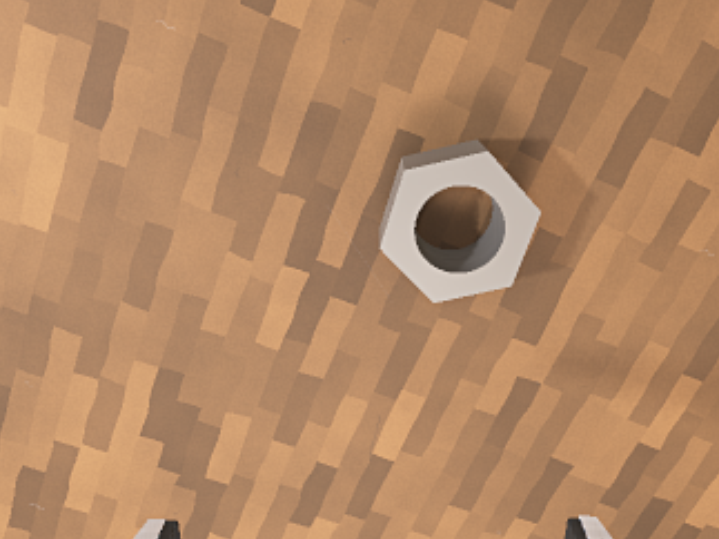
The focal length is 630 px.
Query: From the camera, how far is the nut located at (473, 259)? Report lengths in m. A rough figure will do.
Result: About 0.18 m.
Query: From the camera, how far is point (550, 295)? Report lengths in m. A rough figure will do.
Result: About 0.20 m.
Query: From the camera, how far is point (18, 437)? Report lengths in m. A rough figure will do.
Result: About 0.22 m.
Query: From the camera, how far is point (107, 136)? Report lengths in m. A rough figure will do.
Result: About 0.18 m.
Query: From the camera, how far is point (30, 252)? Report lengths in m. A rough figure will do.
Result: About 0.20 m.
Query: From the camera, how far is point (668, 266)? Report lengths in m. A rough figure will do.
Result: About 0.19 m.
